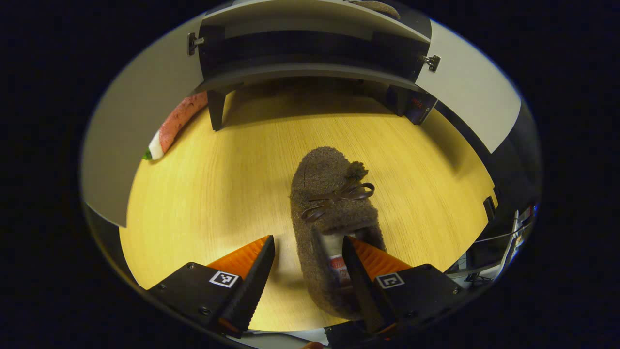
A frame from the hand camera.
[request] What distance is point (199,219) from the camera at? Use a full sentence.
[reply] Point (199,219) lies at roughly 16.5 centimetres from the camera.
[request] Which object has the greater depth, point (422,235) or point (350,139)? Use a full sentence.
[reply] Between point (422,235) and point (350,139), the one lying at greater depth is point (350,139).
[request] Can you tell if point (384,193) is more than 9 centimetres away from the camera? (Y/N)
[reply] Y
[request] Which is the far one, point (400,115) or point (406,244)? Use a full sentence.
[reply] When point (400,115) and point (406,244) are compared by camera distance, the farther is point (400,115).
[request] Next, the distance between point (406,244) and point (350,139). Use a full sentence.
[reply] In the real scene, point (406,244) and point (350,139) are separated by 20.1 centimetres, point to point.
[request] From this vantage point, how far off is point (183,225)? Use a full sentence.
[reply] Point (183,225) appears at a camera distance of 15.7 centimetres.
